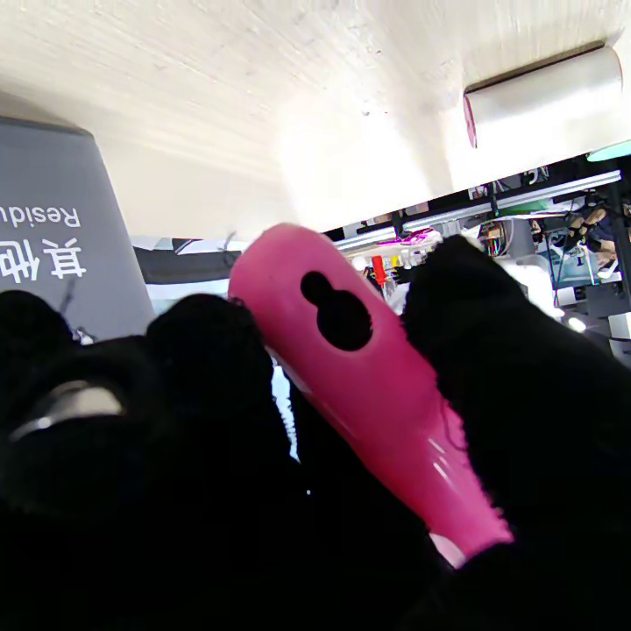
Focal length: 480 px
versus the pink handle, the white refill roll in camera depth: farther
Measured against the pink handle, the white refill roll falls to the right in the image.
Vertical direction in the photo, the pink handle to the white refill roll: up.
